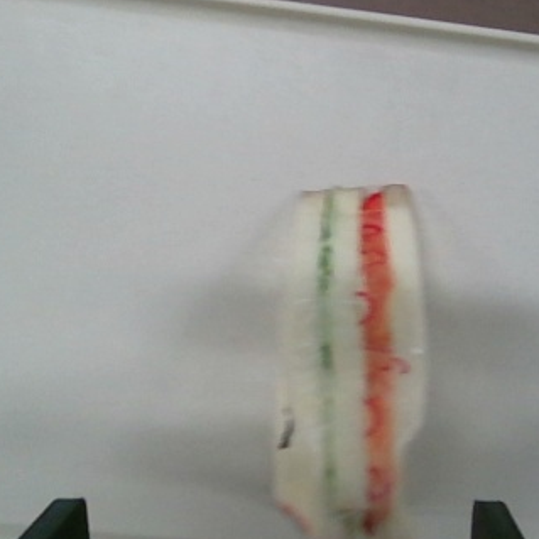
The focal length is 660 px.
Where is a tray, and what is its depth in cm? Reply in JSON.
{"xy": [44, 225], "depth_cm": 28.3}
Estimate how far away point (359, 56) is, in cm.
27.0
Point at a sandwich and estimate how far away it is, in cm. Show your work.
Pixel: (353, 367)
Edge pixels: (278, 381), (427, 385)
Size in pixels = √((427 − 278)² + (385 − 381)²) = 149 px
Physical size ≈ 5.3 cm
Depth = focal length × physical size ÷ size in pixels = 660 × 5.3 ÷ 149 = 23.5 cm
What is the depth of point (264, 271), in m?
0.289
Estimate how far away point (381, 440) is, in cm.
21.8
